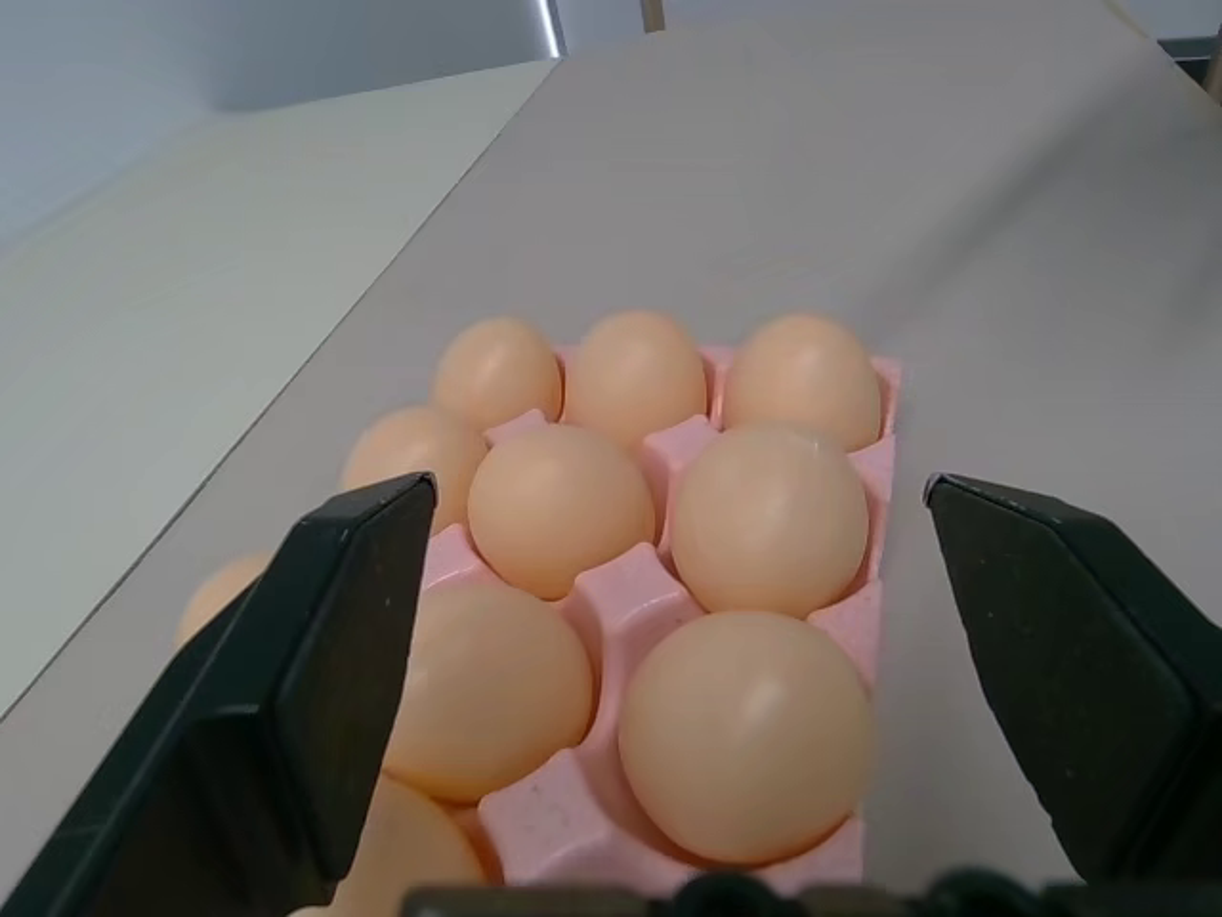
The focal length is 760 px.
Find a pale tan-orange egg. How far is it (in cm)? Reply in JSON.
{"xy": [745, 721], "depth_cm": 10.8}
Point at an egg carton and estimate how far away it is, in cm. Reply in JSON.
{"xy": [566, 826], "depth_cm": 11.2}
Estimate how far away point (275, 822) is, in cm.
6.3
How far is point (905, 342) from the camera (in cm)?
23.6
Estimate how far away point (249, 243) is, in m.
0.437
